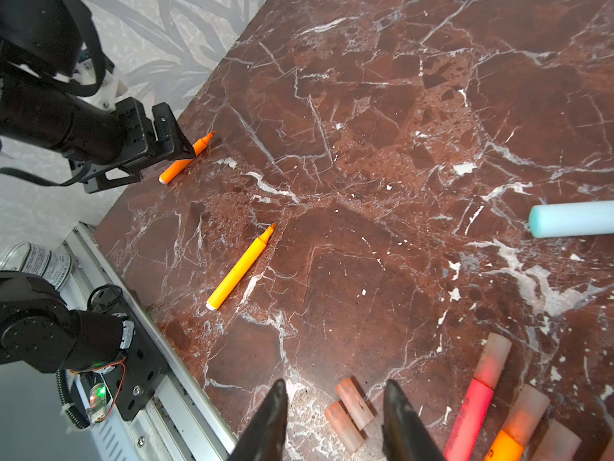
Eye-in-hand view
Query: How does the arm need to move the fingertips, in the gripper frame, to reach the red-pink pen @ column 474, row 409?
A) 10.5 cm right; 10.2 cm down; 5.8 cm forward B) 10.5 cm left; 10.2 cm up; 5.8 cm forward C) 10.5 cm right; 10.2 cm up; 5.8 cm forward D) 10.5 cm left; 10.2 cm down; 5.8 cm forward
Result: A) 10.5 cm right; 10.2 cm down; 5.8 cm forward
Query: Robot, how far forward along the approach axis is the pale pinkish pen cap @ column 497, row 346 from your fingertips?
A) 3.9 cm B) 8.4 cm
Result: B) 8.4 cm
Query: sideways move needed to align with the pale pinkish pen cap @ column 497, row 346?
A) 12.9 cm right B) 12.9 cm left
Result: A) 12.9 cm right
